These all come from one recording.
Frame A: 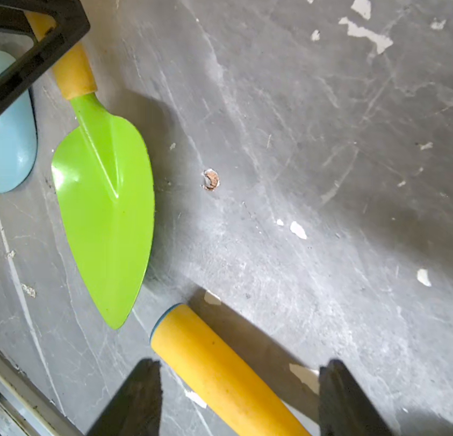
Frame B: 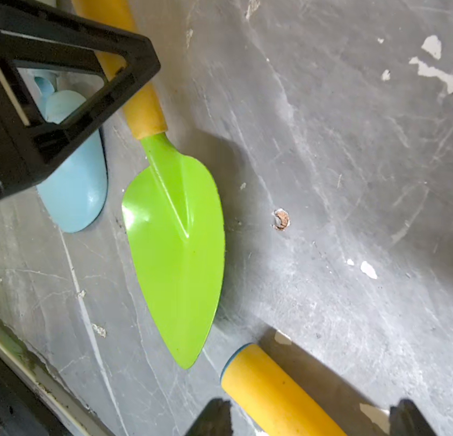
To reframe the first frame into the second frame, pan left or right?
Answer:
left
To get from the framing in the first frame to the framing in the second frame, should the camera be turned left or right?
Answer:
left
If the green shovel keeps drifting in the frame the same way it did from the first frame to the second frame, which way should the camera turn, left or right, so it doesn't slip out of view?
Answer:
right
